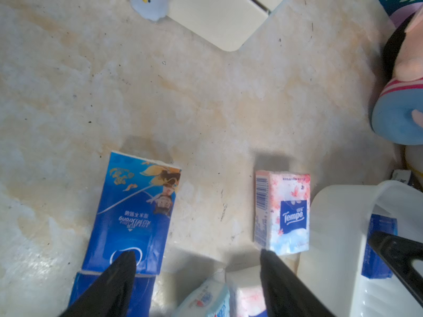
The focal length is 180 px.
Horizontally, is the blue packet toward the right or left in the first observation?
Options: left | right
left
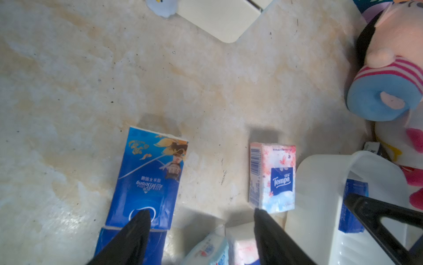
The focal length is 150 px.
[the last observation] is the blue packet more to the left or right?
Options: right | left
left
